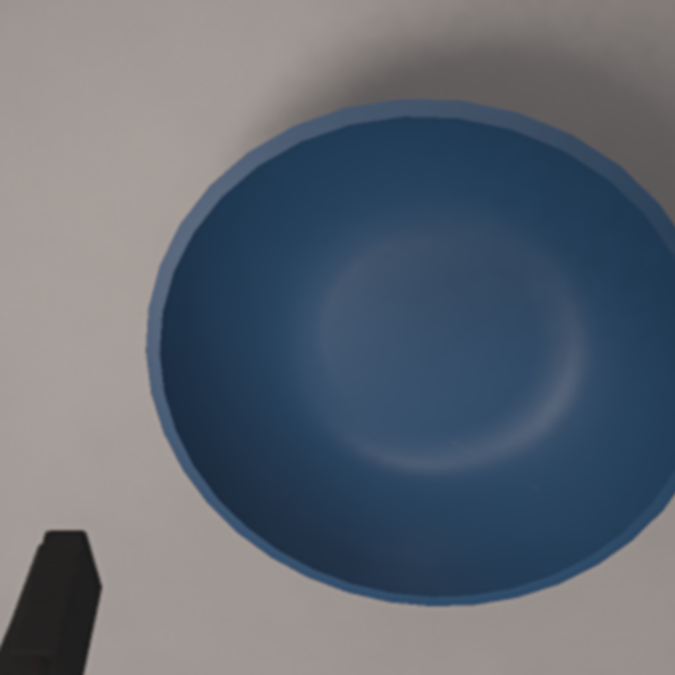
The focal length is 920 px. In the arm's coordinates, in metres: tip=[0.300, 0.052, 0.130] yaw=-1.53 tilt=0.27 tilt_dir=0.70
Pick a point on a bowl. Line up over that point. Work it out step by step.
Bowl: pixel (433, 352)
Where the gripper would land: (436, 319)
Gap right in the image ≈ 0.001 m
Gap up in the image ≈ -0.008 m
Image right, in the arm's axes = (cos(yaw), sin(yaw)) = (cos(-1.53), sin(-1.53)) = (0.041, -0.999)
Image up, in the arm's axes = (-sin(yaw), cos(yaw)) = (0.999, 0.041)
Move = gap right * image right + gap up * image up = 0.001 * (0.041, -0.999) + (-0.008) * (0.999, 0.041) = (-0.008, -0.001) m
Target = tip + move = (0.300, 0.052) + (-0.008, -0.001) = (0.292, 0.051) m
Distance to move = sqrt((-0.008)^2 + (-0.001)^2) = 0.008 m
Lined up to begin with (within 0.02 m)? 0.008 < 0.02, so yes
